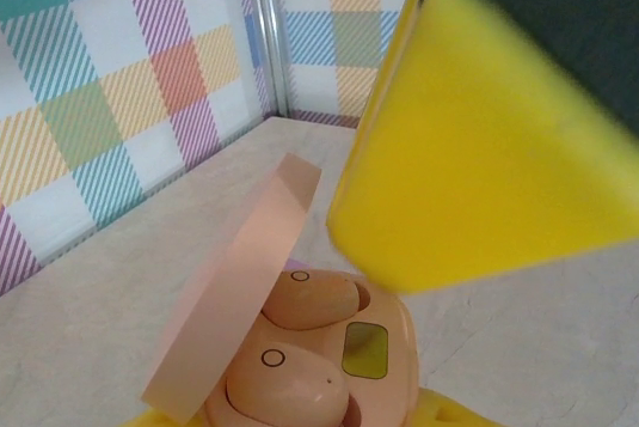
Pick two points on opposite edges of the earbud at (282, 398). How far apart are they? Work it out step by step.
Physical size: about 1.4 cm
Edges: (269, 424), (308, 352)
Size in the image = sqrt((308 - 269)^2 + (424 - 352)^2) = 82 px
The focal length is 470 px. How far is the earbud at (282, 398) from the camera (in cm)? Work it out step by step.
Depth = focal length * physical size / size in the image = 470 * 1.4 / 82 = 8.0 cm
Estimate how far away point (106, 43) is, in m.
0.593
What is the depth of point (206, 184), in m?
0.683
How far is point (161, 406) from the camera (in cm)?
6.8
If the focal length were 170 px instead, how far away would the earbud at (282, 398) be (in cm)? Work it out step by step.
Depth = focal length * physical size / size in the image = 170 * 1.4 / 82 = 2.9 cm
